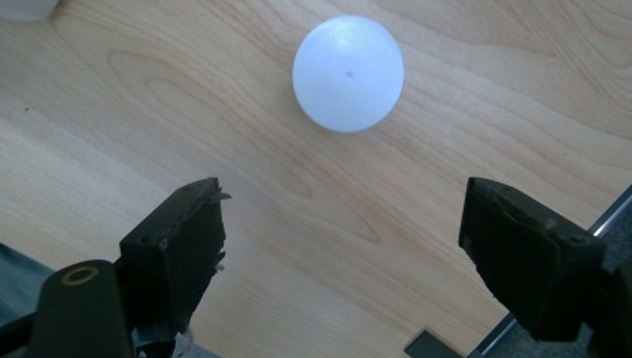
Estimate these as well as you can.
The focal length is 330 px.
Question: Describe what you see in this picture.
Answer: A round white object sits on a light wood-grain surface, with two worn black gripper fingers reaching in from the lower left and right. Part of another pale object shows at the top left corner. A dark floor is visible past the edge of the surface at the lower right.

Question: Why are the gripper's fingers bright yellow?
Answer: They aren't yellow; they're black.

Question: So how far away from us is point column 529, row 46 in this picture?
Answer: Approximately 16.6cm.

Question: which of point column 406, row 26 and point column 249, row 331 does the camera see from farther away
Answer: Point column 249, row 331 is deeper.

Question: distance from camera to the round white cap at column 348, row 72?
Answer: Roughly 11.5cm.

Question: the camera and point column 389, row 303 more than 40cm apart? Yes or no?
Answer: no

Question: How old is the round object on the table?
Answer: The photo can't show how old it is.

